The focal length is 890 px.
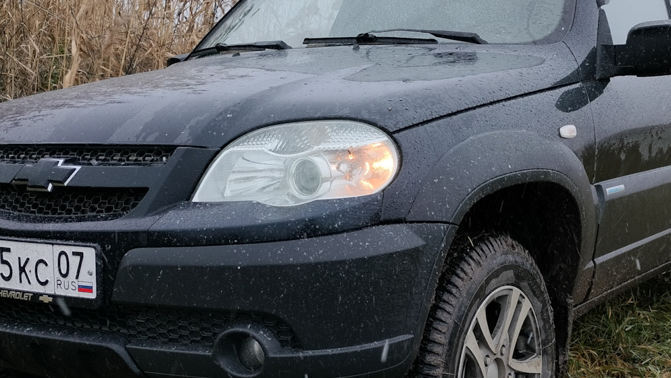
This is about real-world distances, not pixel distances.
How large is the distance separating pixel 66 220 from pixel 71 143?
19 centimetres

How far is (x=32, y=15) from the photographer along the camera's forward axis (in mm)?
4577

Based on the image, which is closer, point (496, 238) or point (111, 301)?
point (111, 301)

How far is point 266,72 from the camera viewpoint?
2.32 meters

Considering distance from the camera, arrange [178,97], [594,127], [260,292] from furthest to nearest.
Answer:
[594,127]
[178,97]
[260,292]

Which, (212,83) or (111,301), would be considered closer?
(111,301)

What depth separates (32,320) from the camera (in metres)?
1.96

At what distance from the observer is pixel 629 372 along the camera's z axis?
309cm

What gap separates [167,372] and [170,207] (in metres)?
0.33

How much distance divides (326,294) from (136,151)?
532 millimetres

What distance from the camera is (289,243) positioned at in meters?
1.72

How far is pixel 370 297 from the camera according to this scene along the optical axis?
1.74m

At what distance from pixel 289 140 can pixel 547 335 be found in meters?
0.95

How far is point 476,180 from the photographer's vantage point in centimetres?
194

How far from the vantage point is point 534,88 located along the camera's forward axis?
7.44ft

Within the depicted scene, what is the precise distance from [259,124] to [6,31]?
3.09 metres

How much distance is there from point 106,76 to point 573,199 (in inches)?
120

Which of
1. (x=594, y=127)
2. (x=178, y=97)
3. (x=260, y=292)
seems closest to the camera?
(x=260, y=292)

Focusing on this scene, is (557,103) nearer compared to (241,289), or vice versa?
(241,289)

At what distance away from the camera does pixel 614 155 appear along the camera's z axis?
8.46ft

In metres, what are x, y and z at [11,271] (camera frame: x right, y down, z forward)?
(-0.69, 0.18, 1.94)

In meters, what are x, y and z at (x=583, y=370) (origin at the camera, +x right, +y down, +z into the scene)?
(0.85, 0.62, 3.01)

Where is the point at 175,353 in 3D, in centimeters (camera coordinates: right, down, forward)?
(-32, 33, 179)
